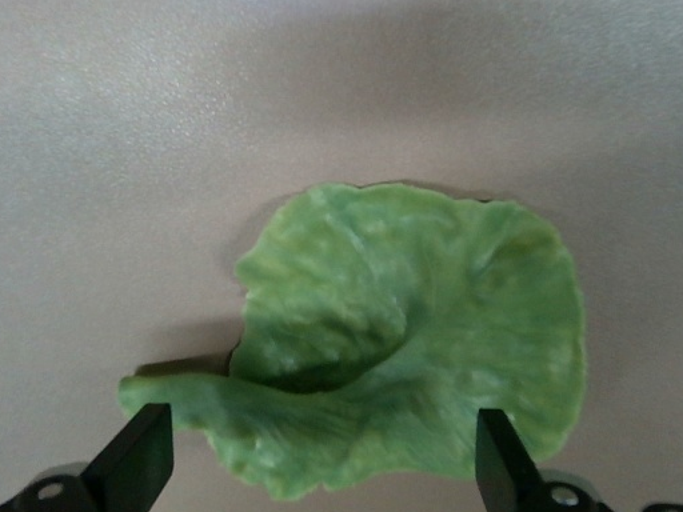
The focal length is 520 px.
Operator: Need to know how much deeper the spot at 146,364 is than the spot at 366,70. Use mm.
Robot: about 31 millimeters
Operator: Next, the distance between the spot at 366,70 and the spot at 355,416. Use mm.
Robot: about 110 millimeters
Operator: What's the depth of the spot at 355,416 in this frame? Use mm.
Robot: about 173 millimeters
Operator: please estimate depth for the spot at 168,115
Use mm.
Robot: about 153 millimeters
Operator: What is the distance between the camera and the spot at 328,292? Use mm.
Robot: about 168 millimeters
